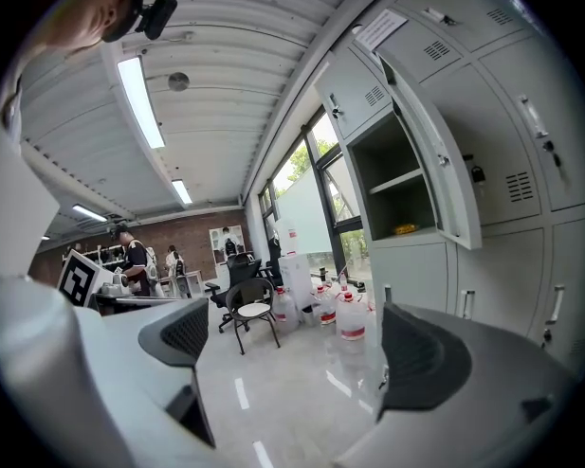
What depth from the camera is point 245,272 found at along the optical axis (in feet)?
5.59

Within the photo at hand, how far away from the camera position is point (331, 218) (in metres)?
1.64

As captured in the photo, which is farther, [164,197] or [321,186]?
[164,197]

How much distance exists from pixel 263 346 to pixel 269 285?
0.66 m

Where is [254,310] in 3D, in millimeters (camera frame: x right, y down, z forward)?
(-390, 785, 1347)

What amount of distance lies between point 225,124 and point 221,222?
10.438 feet

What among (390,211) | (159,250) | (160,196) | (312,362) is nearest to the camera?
(390,211)

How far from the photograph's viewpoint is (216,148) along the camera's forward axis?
2.10 meters

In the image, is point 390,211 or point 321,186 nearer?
point 390,211

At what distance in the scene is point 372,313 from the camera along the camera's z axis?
0.76m

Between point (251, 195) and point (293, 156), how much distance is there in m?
2.02

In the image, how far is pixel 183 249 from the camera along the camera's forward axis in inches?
148.09

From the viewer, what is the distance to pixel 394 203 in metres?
0.67

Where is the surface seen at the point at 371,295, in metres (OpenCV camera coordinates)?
(0.652, 0.507, 1.050)

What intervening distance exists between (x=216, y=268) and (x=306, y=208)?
3.35 metres

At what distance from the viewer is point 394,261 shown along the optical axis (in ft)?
1.45

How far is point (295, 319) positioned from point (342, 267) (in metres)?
0.83

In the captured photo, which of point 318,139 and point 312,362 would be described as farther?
point 318,139

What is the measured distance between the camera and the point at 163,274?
133.53 inches

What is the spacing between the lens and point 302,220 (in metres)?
2.36

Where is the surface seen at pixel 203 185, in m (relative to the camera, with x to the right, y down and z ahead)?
(-2.198, -1.207, 3.112)

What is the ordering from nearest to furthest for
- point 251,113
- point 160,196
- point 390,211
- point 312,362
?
point 390,211 → point 312,362 → point 251,113 → point 160,196

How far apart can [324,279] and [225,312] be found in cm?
197.7
